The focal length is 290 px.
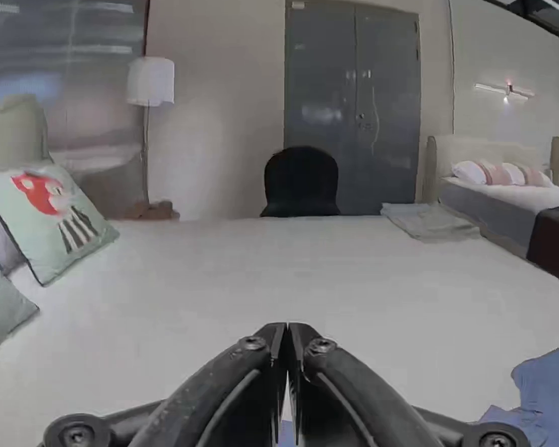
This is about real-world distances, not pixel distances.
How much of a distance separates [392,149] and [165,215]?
226.2 cm

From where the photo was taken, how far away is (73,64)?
1284 mm

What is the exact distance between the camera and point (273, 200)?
1801mm

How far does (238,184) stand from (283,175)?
0.955m

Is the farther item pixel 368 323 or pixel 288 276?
pixel 288 276

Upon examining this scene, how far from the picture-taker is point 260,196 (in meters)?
2.747

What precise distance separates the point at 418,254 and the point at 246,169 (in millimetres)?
2058

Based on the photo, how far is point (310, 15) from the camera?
226.7 cm

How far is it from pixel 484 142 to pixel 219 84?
286.6 cm

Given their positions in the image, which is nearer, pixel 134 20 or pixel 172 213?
pixel 172 213

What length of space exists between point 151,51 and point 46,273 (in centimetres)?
249.1

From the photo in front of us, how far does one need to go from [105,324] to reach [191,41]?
2649 millimetres

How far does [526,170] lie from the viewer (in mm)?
2336

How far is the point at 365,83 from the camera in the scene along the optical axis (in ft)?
8.222

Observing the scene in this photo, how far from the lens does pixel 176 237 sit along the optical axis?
1000mm

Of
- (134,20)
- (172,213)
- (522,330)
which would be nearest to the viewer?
(522,330)

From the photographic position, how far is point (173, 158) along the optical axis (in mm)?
2541

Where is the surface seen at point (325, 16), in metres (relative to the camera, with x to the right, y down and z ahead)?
(0.425, -2.010, 2.276)

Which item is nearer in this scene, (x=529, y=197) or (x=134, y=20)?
(x=529, y=197)

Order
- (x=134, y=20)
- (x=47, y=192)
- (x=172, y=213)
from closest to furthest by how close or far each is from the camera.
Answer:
(x=47, y=192), (x=172, y=213), (x=134, y=20)

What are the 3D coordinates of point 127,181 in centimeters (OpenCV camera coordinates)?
(-128.7, -33.7, 219.8)

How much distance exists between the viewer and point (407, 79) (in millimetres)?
2506

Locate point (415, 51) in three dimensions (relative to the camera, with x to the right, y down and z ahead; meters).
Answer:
(1.417, -1.795, 2.414)
